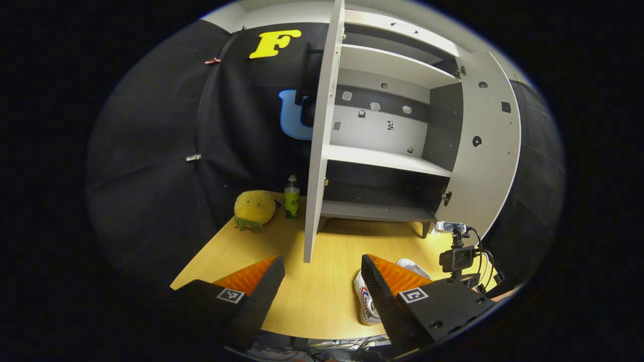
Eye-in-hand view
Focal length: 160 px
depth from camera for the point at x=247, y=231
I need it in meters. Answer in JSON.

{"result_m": 0.522}

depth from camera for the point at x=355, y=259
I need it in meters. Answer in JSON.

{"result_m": 0.455}

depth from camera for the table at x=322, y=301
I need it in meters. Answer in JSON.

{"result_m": 0.299}

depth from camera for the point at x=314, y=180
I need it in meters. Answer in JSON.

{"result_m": 0.224}

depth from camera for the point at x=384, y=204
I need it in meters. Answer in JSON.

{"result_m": 0.585}

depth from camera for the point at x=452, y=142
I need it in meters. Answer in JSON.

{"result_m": 0.452}

